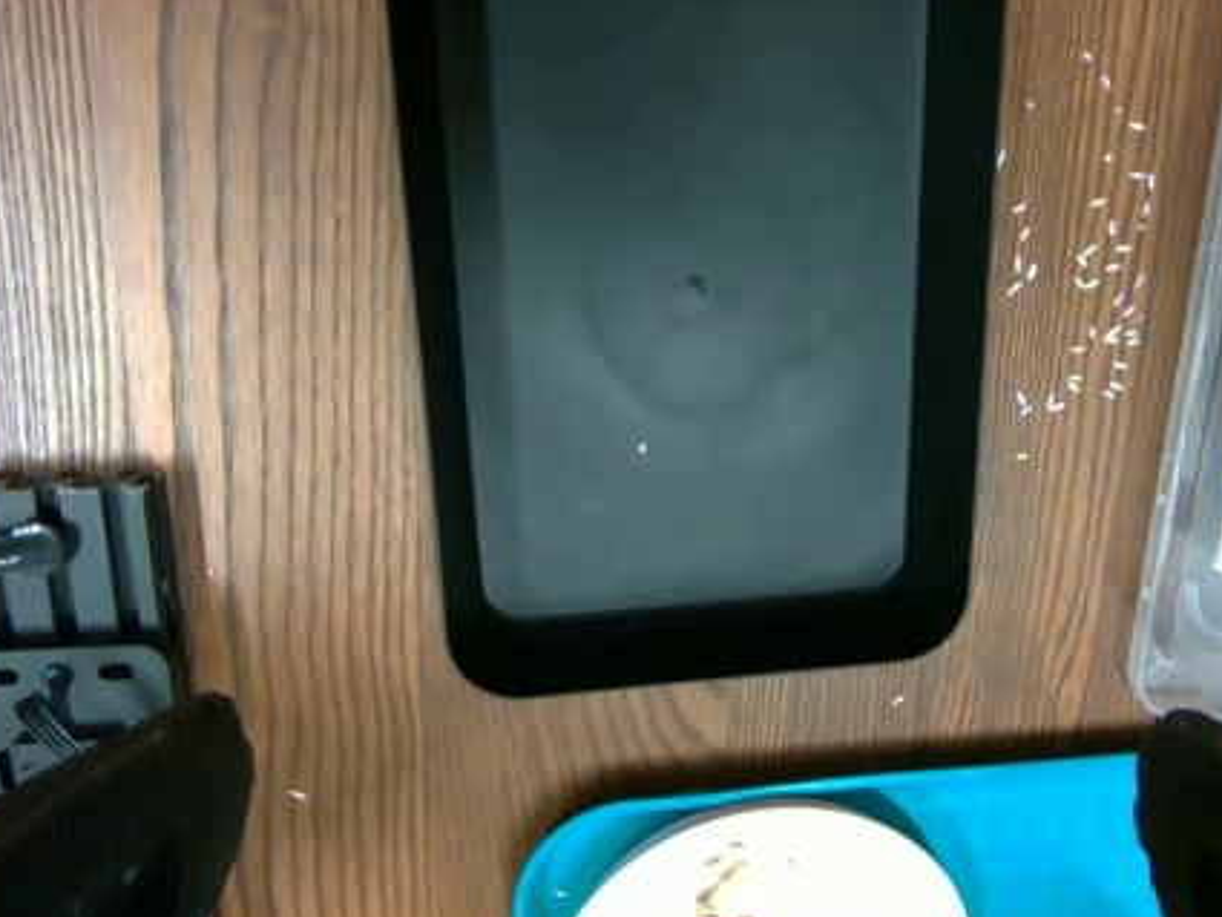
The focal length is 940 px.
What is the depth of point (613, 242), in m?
0.326
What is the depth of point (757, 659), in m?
0.366
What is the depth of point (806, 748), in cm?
39.4
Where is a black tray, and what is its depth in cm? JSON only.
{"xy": [700, 70], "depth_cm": 31.6}
